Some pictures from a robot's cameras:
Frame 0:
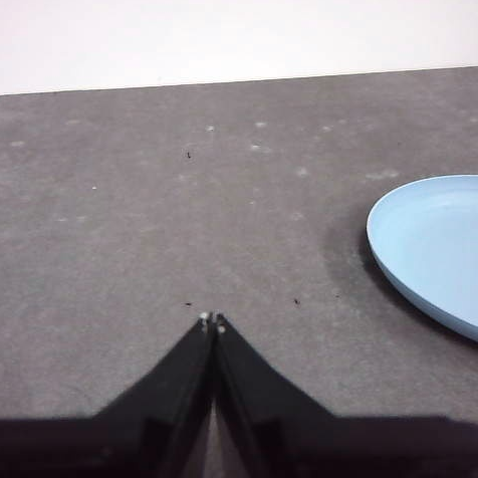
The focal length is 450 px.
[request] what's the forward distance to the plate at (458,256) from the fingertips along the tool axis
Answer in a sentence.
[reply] The along-axis distance from the fingertips to the plate at (458,256) works out to 19.0 centimetres.
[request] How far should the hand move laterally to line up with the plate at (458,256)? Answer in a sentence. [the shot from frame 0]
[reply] In the left-right direction, the plate at (458,256) is displaced from the claw by 17.7 centimetres to the right.
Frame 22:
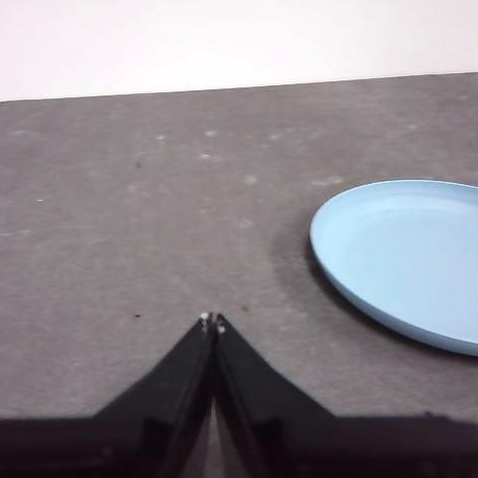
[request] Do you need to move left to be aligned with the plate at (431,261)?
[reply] No
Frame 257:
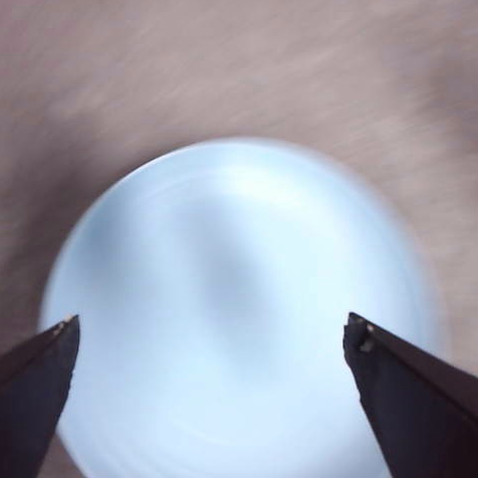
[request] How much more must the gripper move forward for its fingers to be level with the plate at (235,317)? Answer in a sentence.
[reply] For the fingertips to be even with the plate at (235,317), the arm must advance 10.3 centimetres.
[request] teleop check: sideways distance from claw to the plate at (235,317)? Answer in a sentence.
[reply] In the left-right direction, the plate at (235,317) is displaced from the claw by 1.3 centimetres to the right.
